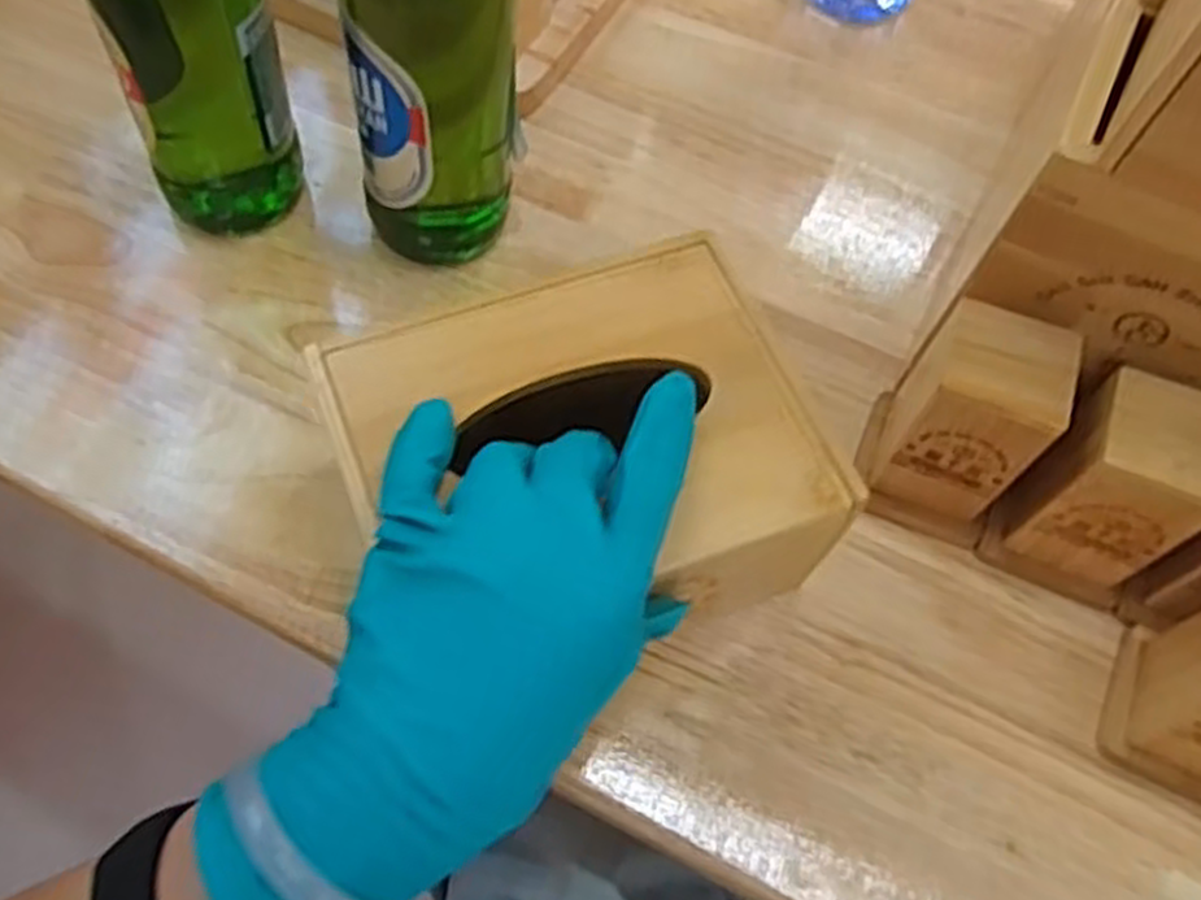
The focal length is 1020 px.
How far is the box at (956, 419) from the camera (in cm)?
39.1
